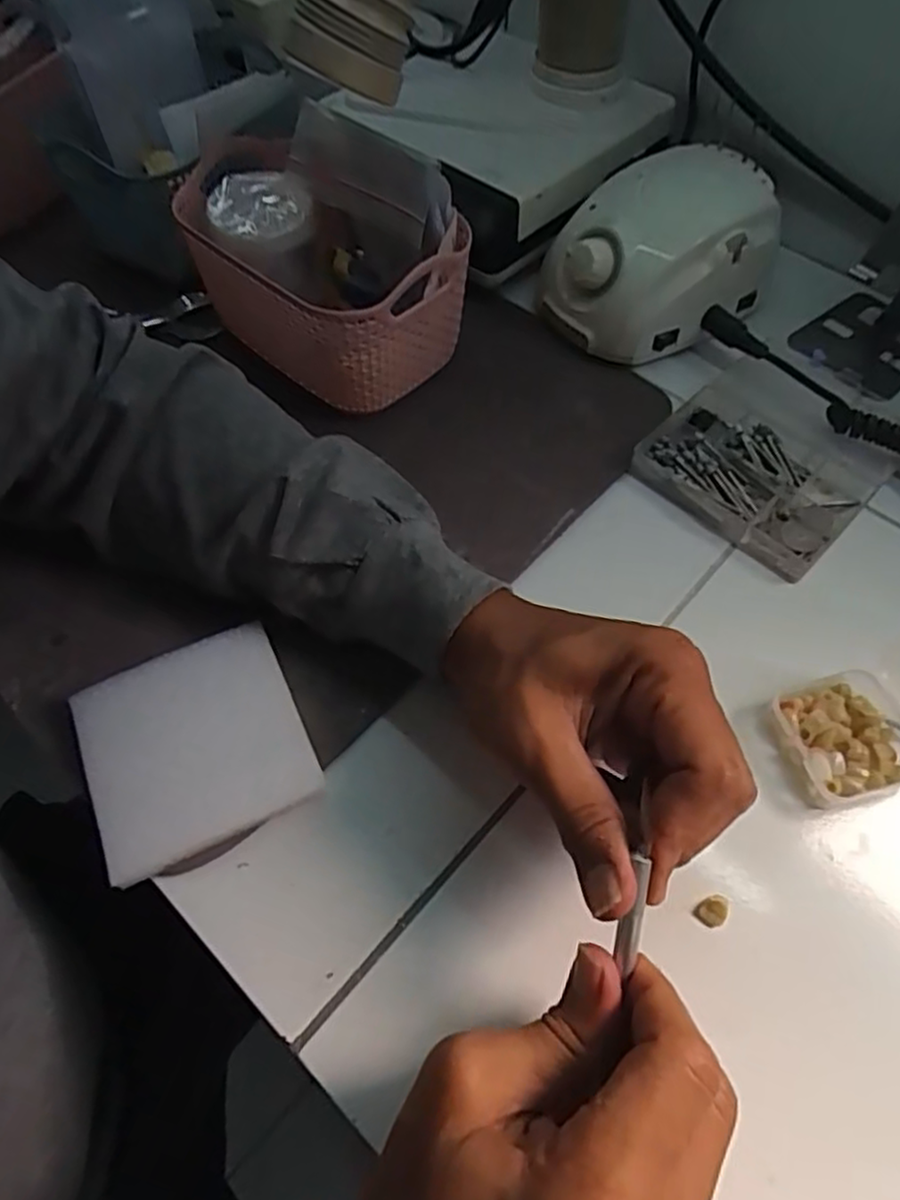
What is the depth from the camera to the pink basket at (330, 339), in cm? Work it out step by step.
Edges: (172, 208), (459, 331)
Real size across the view ~ 19.4 cm
Apparent size = sqrt((459 - 172)**2 + (331 - 208)**2) = 312 px
Focal length ~ 700 px
Depth = focal length * real size / apparent size = 700 * 19.4 / 312 = 43.5 cm
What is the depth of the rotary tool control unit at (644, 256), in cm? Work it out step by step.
Edges: (545, 254), (776, 254)
Real size across the view ~ 15.2 cm
Apparent size = 776 - 545 = 231 px
Depth = focal length * real size / apparent size = 700 * 15.2 / 231 = 46.1 cm
